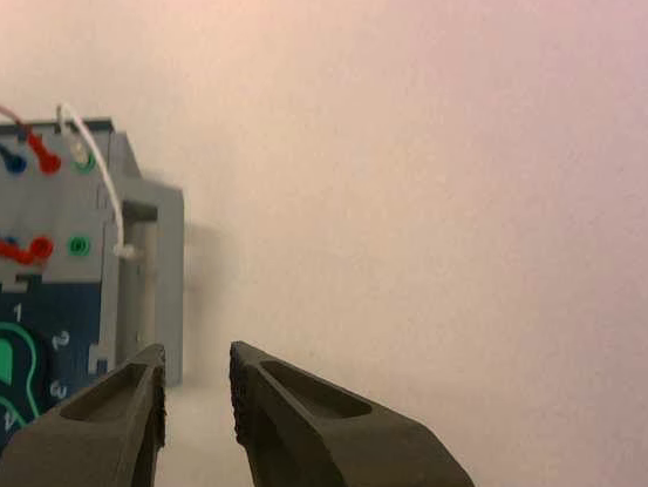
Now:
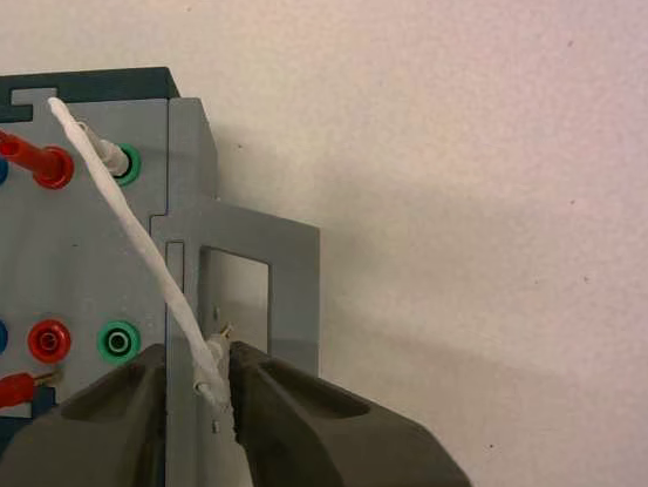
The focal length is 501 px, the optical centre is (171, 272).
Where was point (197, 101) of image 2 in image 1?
[124, 133]
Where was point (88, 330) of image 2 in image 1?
[62, 241]
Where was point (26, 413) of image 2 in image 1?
[24, 289]
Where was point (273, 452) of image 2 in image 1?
on the gripper
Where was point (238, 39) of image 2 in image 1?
[159, 124]
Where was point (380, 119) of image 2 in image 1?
[238, 166]
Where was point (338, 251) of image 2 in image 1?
[216, 239]
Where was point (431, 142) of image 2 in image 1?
[267, 178]
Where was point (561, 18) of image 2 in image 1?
[331, 116]
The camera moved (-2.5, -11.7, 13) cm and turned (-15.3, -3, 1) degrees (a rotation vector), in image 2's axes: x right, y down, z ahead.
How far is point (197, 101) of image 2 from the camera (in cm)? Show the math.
In image 1: (124, 133)
Lens distortion: small
Corrected for the turn = (124, 133) rotated by (15.3, 3, -1) degrees = (142, -25)
Disparity in y = -25 − 101 = -126 px
Pixels from centre = -25 − 272 = -297 px
Depth = (focal length × move down − pixels from centre × move ahead) ÷ disparity = (501 × (-11.7) − (-297) × 13) ÷ (-126) = (-5861.7 − (-3861)) ÷ (-126) = -2000.7 ÷ (-126) = 15.9 cm
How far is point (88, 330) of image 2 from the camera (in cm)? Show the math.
In image 1: (62, 241)
Lens distortion: small
Corrected for the turn = (62, 241) rotated by (15.3, 3, -1) degrees = (83, 104)
Disparity in y = 104 − 330 = -226 px
Pixels from centre = 104 − 272 = -168 px
Depth = (focal length × move down − pixels from centre × move ahead) ÷ disparity = (501 × (-11.7) − (-168) × 13) ÷ (-226) = (-5861.7 − (-2184)) ÷ (-226) = -3677.7 ÷ (-226) = 16.3 cm
